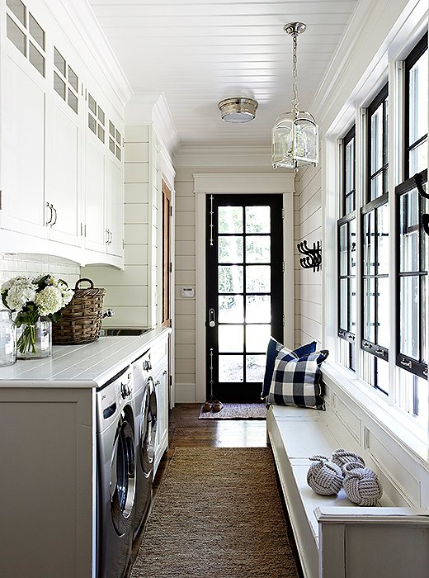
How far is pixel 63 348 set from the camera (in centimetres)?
285

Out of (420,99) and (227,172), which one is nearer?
(420,99)

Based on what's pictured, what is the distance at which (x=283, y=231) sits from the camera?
227 inches

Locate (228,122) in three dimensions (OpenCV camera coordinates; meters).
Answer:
(0.12, -1.41, 4.71)

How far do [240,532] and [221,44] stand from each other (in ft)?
8.68

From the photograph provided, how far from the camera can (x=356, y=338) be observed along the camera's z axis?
3.20 metres

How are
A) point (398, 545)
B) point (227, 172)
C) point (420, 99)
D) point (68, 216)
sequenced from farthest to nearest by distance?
point (227, 172) → point (68, 216) → point (420, 99) → point (398, 545)

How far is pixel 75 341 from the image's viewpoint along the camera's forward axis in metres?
3.02

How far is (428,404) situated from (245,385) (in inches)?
159

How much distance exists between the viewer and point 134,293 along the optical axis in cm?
411

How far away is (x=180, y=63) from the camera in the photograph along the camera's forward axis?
3.48 meters

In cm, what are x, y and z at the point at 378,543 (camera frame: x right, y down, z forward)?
(50, 78, 171)

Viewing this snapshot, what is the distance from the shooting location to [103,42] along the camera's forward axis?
3.12m

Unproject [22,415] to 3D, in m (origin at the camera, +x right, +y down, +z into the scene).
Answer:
(-0.67, 0.44, 1.94)

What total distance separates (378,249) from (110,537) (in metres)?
1.86

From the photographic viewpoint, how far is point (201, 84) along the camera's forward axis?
152 inches

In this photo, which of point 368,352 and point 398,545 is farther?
point 368,352

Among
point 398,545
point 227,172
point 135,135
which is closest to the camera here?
point 398,545

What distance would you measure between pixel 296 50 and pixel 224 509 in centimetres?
267

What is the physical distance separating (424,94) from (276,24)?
3.55ft

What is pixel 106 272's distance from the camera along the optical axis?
13.5ft

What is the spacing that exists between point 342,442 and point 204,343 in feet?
9.56

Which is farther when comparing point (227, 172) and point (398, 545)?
point (227, 172)
